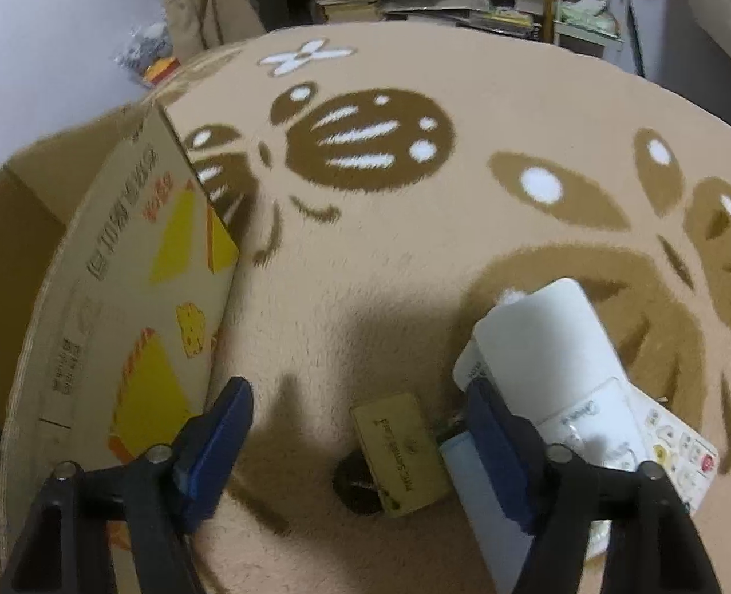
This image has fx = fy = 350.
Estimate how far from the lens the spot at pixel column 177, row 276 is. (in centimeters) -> 13.6 cm.
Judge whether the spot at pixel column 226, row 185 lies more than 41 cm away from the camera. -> No.
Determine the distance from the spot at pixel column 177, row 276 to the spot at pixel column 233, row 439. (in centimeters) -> 7.9 cm.
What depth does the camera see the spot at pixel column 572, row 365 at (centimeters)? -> 11.2 cm.
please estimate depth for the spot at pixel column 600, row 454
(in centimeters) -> 9.7 cm.
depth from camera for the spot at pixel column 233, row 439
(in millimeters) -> 92 mm.
